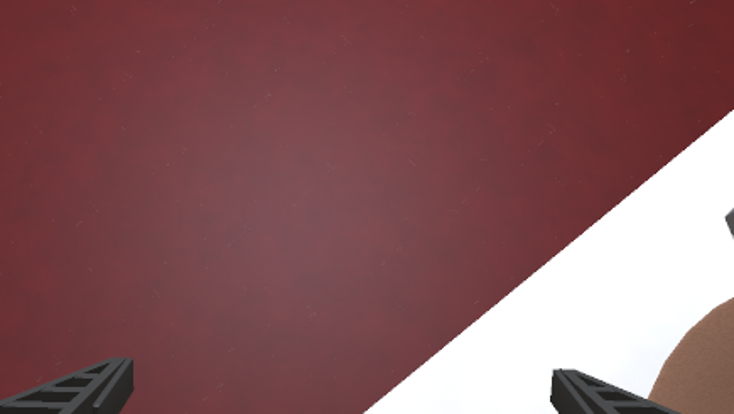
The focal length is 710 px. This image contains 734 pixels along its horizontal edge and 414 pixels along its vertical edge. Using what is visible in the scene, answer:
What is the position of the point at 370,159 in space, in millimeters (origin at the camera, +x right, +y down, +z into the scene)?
(4, -80, 1219)

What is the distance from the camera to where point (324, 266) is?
3.761 ft

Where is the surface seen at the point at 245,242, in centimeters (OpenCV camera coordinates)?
(-19.8, 5.8, 114.8)

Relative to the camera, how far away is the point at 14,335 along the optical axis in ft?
3.481

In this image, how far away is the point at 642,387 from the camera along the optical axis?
1.300ft

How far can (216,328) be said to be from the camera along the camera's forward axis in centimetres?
109.5

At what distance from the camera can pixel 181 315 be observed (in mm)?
1097

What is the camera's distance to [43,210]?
1134mm

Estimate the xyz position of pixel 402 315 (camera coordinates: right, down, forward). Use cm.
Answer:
(5.5, 17.1, 113.1)

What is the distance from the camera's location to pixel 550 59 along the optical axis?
132.1cm

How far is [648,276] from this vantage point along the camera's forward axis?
1.375 ft

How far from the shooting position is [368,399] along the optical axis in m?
1.080
